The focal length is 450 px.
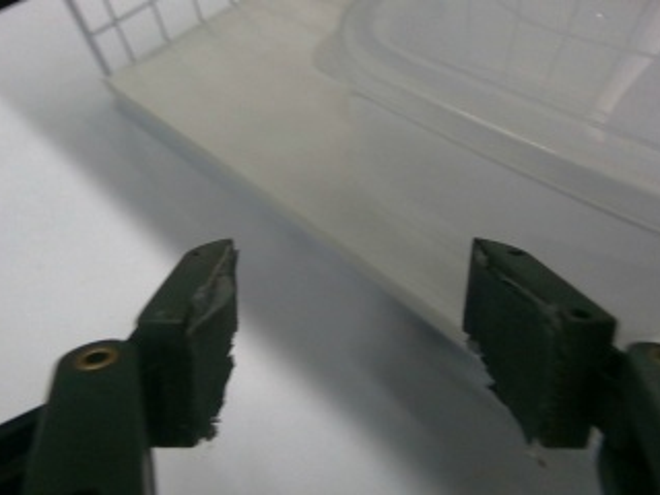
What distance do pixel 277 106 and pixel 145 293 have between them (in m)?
0.11

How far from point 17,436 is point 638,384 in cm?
8.8

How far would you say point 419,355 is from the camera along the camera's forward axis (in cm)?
15.5

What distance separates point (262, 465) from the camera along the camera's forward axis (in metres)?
0.14

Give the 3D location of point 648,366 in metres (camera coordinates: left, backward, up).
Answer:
(-0.046, -0.066, -0.017)

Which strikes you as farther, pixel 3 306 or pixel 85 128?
pixel 85 128

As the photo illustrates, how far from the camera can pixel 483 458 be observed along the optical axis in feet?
0.45

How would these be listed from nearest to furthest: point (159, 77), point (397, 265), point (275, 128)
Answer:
point (397, 265)
point (275, 128)
point (159, 77)

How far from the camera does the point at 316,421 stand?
145mm

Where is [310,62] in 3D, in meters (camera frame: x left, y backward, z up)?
(0.010, -0.233, 0.096)

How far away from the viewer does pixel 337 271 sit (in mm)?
177

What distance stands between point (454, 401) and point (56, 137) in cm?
23.6

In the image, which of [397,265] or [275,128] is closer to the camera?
[397,265]

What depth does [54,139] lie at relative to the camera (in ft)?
0.77

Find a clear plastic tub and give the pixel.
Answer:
(578, 114)

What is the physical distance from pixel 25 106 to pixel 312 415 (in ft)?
0.81

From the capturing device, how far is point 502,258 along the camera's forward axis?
9.1cm

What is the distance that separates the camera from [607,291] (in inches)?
5.92
